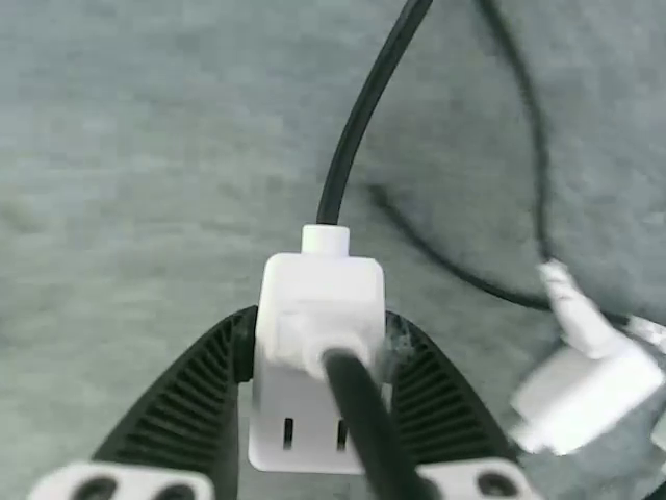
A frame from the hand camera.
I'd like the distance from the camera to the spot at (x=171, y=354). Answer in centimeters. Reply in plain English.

Relative to the camera, the spot at (x=171, y=354) sits at a depth of 19.6 cm.

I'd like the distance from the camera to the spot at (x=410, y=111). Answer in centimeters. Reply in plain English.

Relative to the camera, the spot at (x=410, y=111) sits at a depth of 19.3 cm.

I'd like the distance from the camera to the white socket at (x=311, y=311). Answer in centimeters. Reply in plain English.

Relative to the camera, the white socket at (x=311, y=311) sits at a depth of 11.2 cm.

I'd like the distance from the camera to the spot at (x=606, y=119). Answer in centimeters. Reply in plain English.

Relative to the camera, the spot at (x=606, y=119) sits at a depth of 19.5 cm.

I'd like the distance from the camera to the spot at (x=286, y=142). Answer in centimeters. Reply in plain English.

Relative to the camera, the spot at (x=286, y=142) sits at a depth of 19.1 cm.

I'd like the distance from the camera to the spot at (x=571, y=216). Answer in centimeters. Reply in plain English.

Relative to the camera, the spot at (x=571, y=216) sits at a depth of 19.7 cm.

